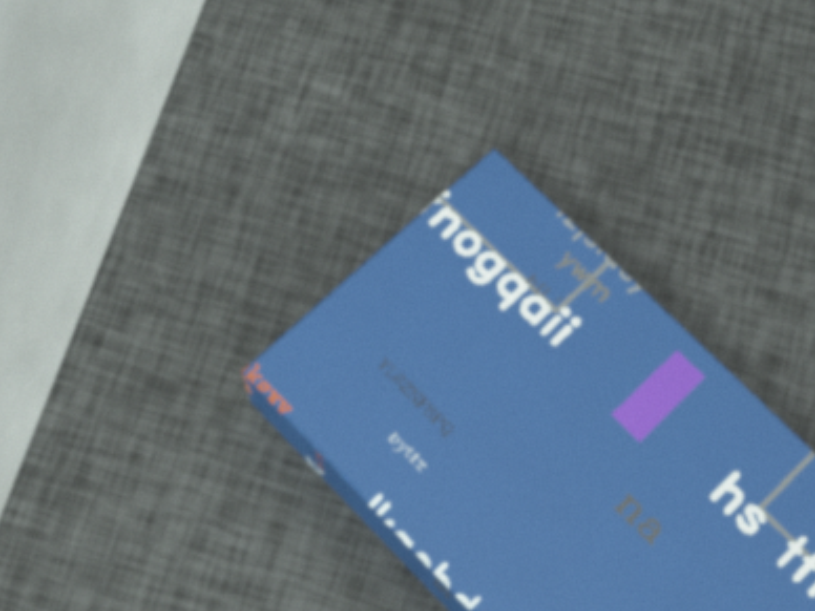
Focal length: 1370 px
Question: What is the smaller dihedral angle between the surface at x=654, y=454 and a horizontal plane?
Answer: 0 deg

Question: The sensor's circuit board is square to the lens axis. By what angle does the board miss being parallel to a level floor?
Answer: 18 deg

